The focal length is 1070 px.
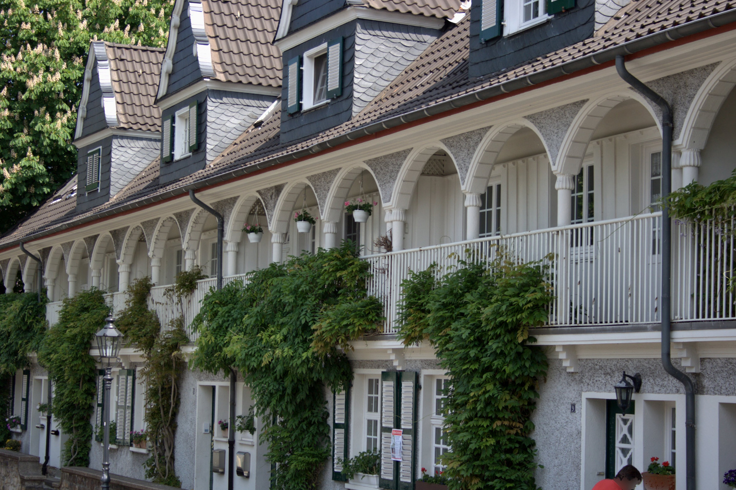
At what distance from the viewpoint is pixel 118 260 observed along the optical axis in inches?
953

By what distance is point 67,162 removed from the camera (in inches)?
1308

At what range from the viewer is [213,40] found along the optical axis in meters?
22.4

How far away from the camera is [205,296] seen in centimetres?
1849

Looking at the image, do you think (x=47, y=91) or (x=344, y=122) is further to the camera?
(x=47, y=91)

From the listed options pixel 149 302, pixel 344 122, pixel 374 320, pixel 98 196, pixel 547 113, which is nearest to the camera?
pixel 547 113

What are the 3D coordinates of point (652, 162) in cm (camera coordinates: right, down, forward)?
(342, -100, 1284)

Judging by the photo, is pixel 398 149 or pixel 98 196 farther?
pixel 98 196

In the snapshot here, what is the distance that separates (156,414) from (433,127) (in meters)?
10.1

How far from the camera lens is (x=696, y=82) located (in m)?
10.3

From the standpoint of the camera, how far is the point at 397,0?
17.7 m

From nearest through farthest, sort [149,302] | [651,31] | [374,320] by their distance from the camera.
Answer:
[651,31], [374,320], [149,302]

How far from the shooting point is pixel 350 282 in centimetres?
1495

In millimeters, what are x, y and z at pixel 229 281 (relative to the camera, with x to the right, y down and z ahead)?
(-2444, 639, 18768)

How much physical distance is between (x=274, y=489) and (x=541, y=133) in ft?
24.6

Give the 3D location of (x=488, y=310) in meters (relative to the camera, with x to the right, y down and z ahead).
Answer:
(1.32, 0.72, 11.67)

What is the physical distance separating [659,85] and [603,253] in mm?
1897

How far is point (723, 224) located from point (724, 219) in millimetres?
100

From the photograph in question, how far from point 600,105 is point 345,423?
6.73 m

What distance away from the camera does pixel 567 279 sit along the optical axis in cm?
1143

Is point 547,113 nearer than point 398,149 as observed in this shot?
Yes

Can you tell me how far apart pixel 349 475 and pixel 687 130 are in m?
7.43

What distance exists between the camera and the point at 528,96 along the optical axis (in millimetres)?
12096
